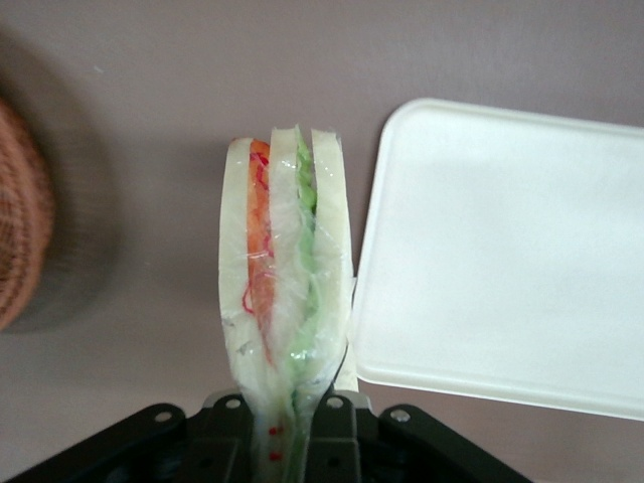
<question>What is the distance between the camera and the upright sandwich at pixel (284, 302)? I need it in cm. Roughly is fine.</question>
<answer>Approx. 12cm</answer>
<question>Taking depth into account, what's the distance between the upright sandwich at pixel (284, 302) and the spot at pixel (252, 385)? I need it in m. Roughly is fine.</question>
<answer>Approx. 0.03m</answer>
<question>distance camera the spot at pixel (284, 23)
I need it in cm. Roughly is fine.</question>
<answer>Approx. 30cm</answer>
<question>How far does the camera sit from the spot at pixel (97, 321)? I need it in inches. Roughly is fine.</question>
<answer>Approx. 15in</answer>
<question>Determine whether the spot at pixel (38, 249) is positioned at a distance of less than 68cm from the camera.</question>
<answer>Yes</answer>
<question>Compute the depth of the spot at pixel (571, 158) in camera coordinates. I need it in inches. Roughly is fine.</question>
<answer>Approx. 12in</answer>
